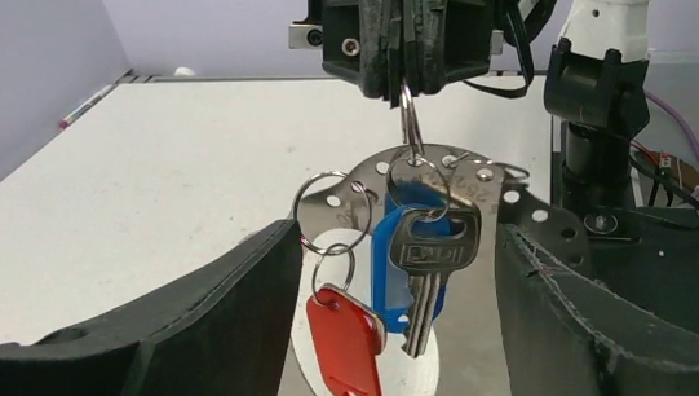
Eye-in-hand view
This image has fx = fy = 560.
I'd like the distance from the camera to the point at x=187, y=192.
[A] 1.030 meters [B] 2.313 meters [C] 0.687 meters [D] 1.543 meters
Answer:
C
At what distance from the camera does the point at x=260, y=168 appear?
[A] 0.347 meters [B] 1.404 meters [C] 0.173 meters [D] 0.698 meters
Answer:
D
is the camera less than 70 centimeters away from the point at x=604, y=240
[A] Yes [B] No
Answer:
A
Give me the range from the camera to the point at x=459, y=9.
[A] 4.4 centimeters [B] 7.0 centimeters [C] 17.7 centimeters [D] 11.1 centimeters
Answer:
C
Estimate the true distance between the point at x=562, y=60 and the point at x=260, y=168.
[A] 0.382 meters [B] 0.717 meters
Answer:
A
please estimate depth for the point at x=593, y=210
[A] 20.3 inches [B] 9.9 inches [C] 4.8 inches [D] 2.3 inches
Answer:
A
